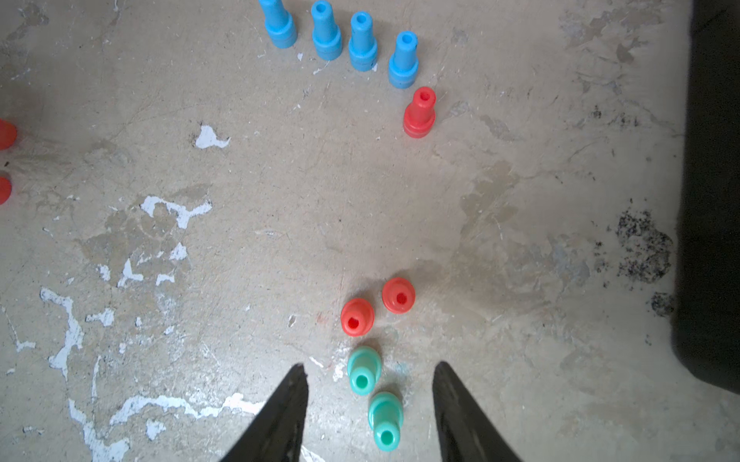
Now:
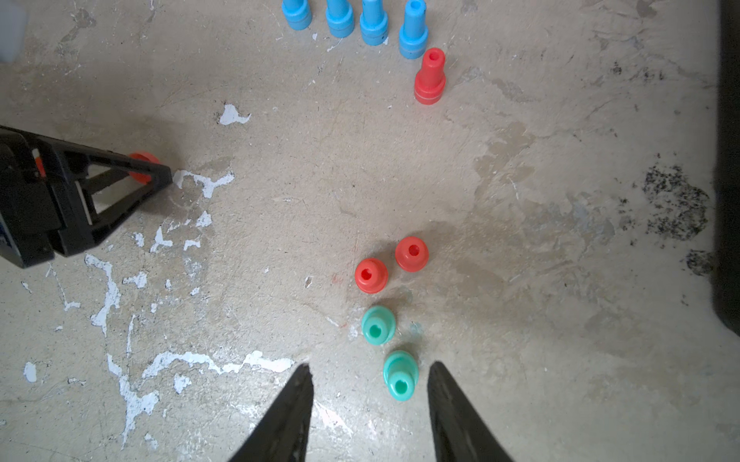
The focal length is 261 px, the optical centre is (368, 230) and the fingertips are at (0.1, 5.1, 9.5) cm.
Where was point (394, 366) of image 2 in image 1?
[380, 413]
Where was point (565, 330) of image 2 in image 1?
[543, 369]
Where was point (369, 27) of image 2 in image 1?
[358, 54]
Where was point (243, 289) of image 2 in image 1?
[222, 328]
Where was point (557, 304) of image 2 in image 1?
[536, 344]
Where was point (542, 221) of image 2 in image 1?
[524, 261]
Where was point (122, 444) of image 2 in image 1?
out of view
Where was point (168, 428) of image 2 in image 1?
out of view
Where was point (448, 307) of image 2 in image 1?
[432, 347]
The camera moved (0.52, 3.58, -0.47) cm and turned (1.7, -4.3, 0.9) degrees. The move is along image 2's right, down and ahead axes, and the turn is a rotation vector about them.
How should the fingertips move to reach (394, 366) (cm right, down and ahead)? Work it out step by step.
Same point in image 1: (380, 413)
Lens distortion: small
With the camera's turn undone = (380, 413) rotated by (-1.7, 4.3, -0.9) degrees = (403, 426)
Disparity in y = 426 − 366 = 60 px
Pixels from centre = 426 − 230 = 196 px
Depth = (focal length × move down − pixels from centre × move ahead) / disparity = (261 × 3.58 − 196 × (-0.47)) / 60 = (934.38 − (-92.12)) / 60 = 1026.5 / 60 = 17.1 cm
Right of the camera ≈ 1.8 cm
Down from the camera ≈ 8.4 cm
From the fingertips = (right, down, depth) − fingertips = (1.8, 8.4, 17.1) − (0.1, 5.1, 9.5) = (1.7, 3.3, 7.6) cm
Between the fingers? no
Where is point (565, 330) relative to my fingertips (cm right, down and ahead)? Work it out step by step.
Same point in image 1: (543, 369)
Lens distortion: small
With the camera's turn undone = (543, 369) rotated by (-1.7, 4.3, -0.9) degrees = (579, 384)
Disparity in y = 384 − 330 = 54 px
Pixels from centre = 384 − 230 = 154 px
Depth = (focal length × move down − pixels from centre × move ahead) / disparity = (261 × 3.58 − 154 × (-0.47)) / 54 = (934.38 − (-72.38)) / 54 = 1006.76 / 54 = 18.6 cm
Right of the camera ≈ 14.1 cm
Down from the camera ≈ 6.7 cm
From the fingertips = (right, down, depth) − fingertips = (14.1, 6.7, 18.6) − (0.1, 5.1, 9.5) = (14.0, 1.6, 9.1) cm
Between the fingers? no
